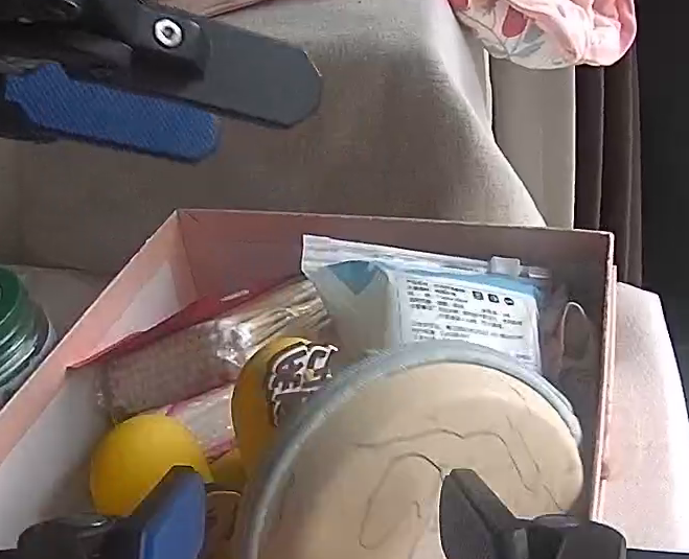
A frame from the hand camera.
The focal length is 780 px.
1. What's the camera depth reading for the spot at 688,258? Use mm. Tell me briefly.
Maybe 994 millimeters.
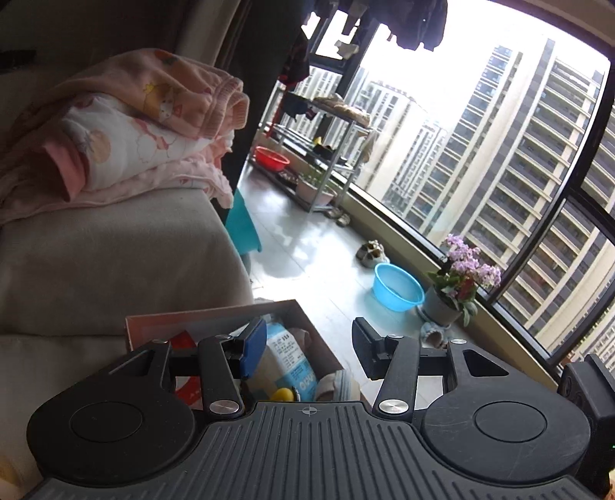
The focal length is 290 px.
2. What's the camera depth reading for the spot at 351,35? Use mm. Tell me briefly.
Maybe 1987 millimeters.
